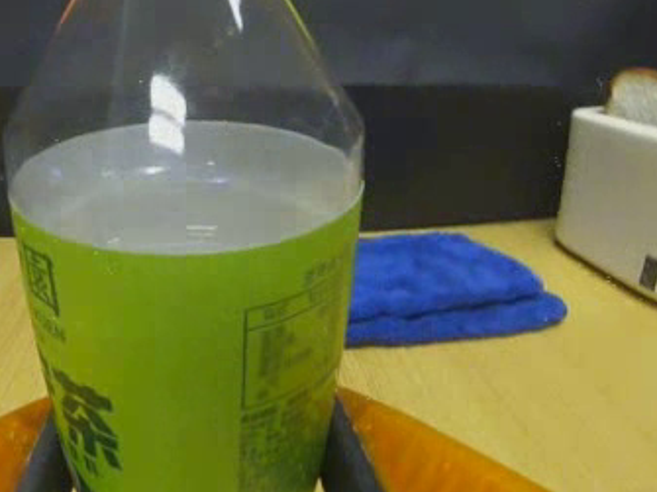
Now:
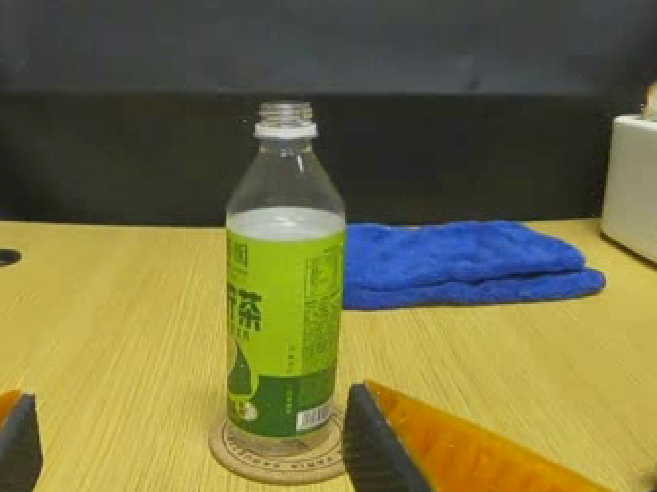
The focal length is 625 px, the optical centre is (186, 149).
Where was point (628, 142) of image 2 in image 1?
[589, 141]
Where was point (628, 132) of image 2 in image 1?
[589, 130]
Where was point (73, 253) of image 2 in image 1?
out of view
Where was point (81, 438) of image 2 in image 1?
out of view
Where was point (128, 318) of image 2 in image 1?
out of view
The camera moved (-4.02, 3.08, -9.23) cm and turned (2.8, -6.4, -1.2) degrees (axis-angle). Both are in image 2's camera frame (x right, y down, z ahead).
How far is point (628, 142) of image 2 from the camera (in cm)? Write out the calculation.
Match in image 1: (589, 141)
Lens distortion: too large to triangulate
Depth by eye ≈ 53.9 cm
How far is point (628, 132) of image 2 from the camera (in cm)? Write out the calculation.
Match in image 1: (589, 130)
Lens distortion: too large to triangulate
Depth by eye ≈ 54.0 cm
